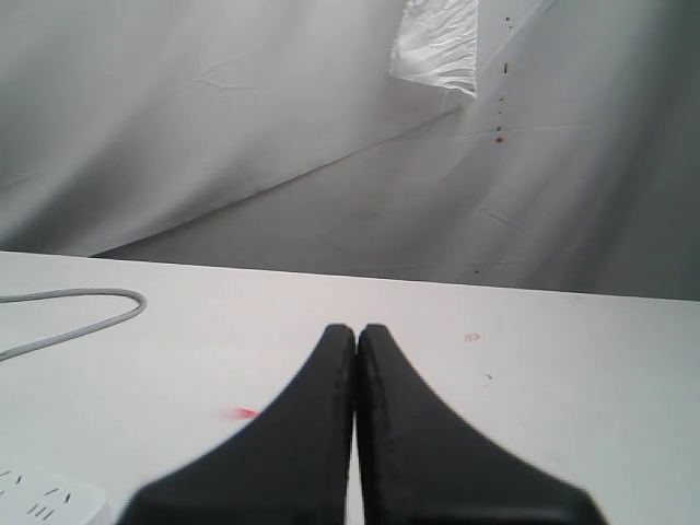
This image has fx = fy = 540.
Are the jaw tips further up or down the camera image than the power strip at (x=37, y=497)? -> up
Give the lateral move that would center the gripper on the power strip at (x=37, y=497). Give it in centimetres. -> 19.4 centimetres to the left
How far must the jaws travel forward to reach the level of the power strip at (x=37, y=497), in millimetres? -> ~163 millimetres
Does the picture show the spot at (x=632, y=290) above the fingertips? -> yes
